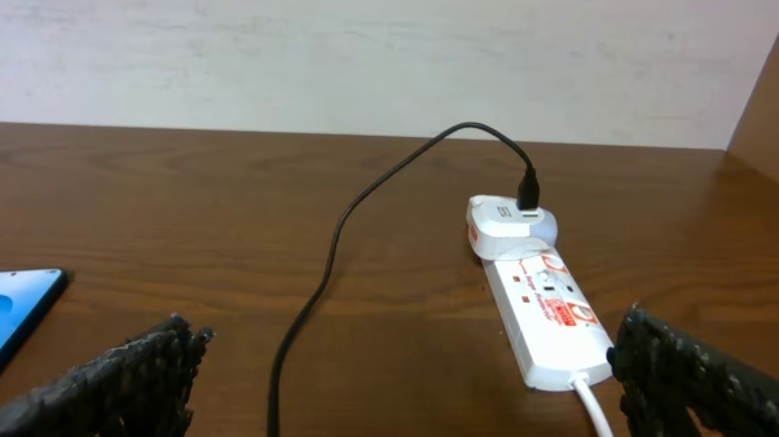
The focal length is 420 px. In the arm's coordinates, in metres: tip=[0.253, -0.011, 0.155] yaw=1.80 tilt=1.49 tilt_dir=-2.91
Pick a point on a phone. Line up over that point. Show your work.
Phone: at (23, 292)
Going straight down, the gripper lands: below the image
Gap right in the image ≈ -0.273 m
Gap up in the image ≈ 0.168 m
Image right, in the arm's axes = (cos(yaw), sin(yaw)) = (cos(1.80), sin(1.80)) = (-0.227, 0.974)
Image up, in the arm's axes = (-sin(yaw), cos(yaw)) = (-0.974, -0.227)
Move = gap right · image right + gap up · image up = -0.273 · (-0.227, 0.974) + 0.168 · (-0.974, -0.227) = (-0.102, -0.304) m
Goal = tip + move = (0.253, -0.011) + (-0.102, -0.304) = (0.151, -0.315) m
Distance to move = √((-0.102)² + (-0.304)²) = 0.321 m
Lined up to begin with (within 0.02 m)? 0.321 ≥ 0.02, so no
